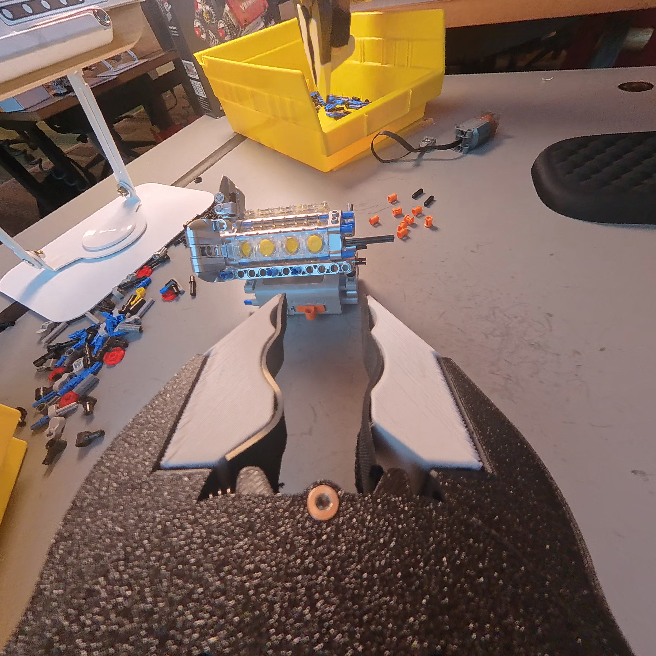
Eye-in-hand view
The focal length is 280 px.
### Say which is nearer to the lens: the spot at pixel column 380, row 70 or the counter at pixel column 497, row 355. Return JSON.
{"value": "counter at pixel column 497, row 355"}

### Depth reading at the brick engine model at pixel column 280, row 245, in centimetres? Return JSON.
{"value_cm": 17.8}

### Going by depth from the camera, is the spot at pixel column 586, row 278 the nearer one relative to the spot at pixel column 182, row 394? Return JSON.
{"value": false}

